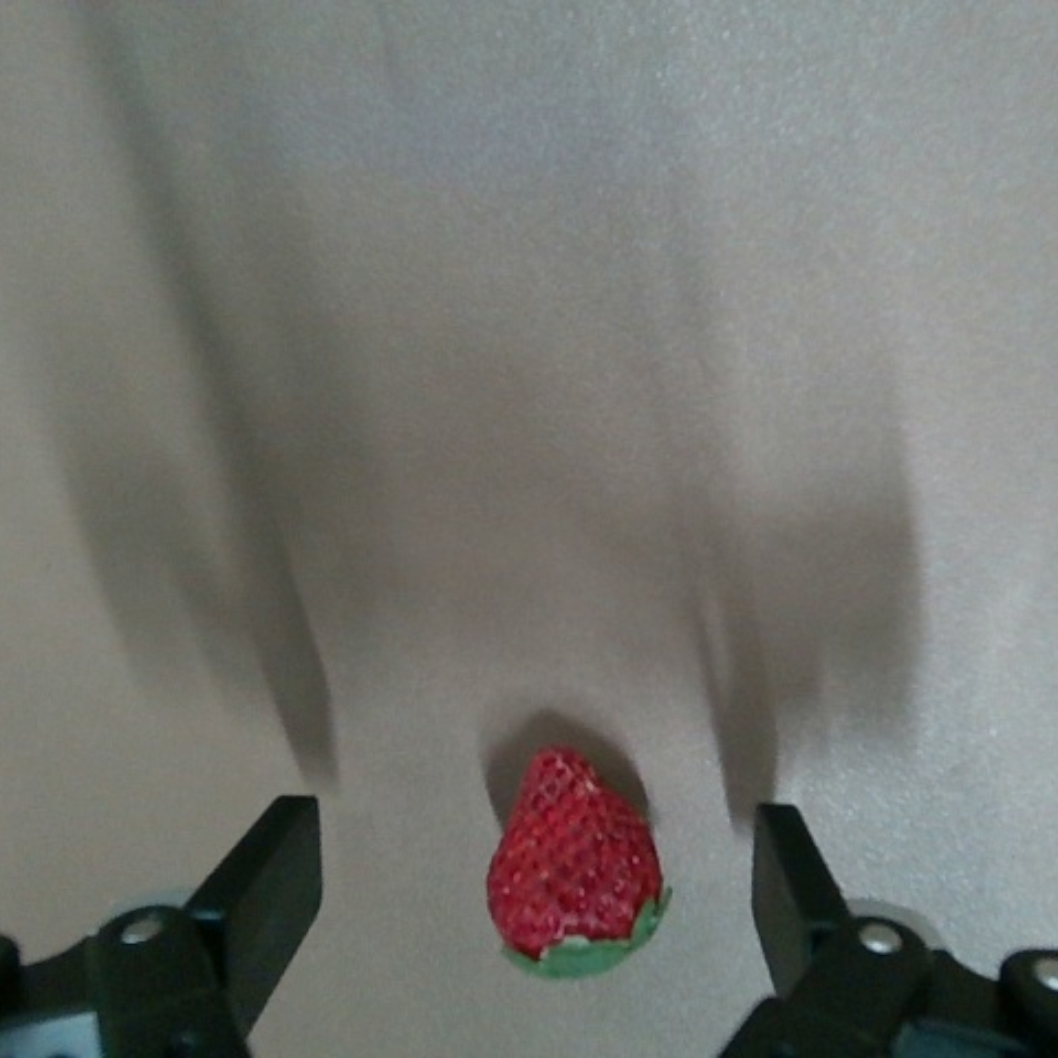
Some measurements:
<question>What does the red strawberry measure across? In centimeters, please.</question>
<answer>3.0</answer>
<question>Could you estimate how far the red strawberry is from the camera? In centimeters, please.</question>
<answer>14.0</answer>
